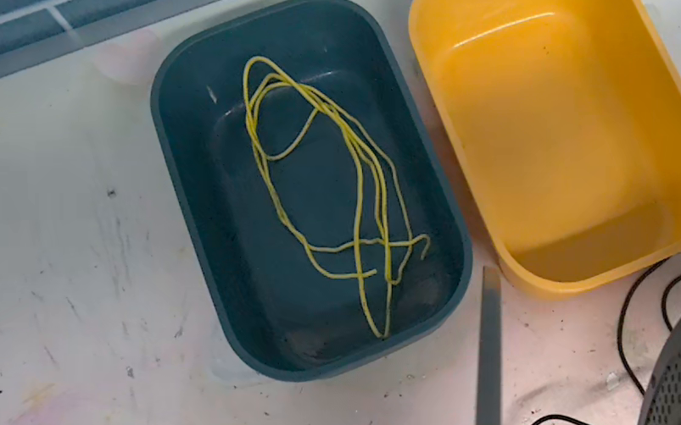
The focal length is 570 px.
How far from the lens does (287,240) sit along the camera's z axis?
0.455 m

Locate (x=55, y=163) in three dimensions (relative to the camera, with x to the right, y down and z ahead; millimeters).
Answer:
(-211, -27, 525)

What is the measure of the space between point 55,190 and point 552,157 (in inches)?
15.16

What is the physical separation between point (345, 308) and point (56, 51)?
0.333 meters

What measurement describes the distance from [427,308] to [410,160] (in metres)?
0.109

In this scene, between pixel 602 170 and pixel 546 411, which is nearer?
pixel 546 411

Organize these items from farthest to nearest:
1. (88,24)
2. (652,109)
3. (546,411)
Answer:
1. (88,24)
2. (652,109)
3. (546,411)

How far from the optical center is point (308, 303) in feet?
1.422

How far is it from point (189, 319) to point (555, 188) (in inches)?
11.45

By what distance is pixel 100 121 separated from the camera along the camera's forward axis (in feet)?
1.745

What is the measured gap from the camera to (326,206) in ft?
1.511

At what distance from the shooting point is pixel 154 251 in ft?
1.571

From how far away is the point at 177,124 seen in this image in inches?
17.97

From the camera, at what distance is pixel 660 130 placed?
15.94 inches

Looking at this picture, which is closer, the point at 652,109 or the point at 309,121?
the point at 652,109

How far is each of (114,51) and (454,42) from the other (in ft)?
0.908

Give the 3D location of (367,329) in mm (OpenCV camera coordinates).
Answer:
(20, 81, 416)

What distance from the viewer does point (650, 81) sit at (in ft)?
1.330

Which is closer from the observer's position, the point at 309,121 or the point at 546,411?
the point at 546,411

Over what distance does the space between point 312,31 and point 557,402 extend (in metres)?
0.314

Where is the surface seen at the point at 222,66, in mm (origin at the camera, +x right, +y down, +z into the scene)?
(-78, -93, 475)

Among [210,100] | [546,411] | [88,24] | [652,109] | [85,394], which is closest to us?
[546,411]

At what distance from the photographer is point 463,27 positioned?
1.574 feet
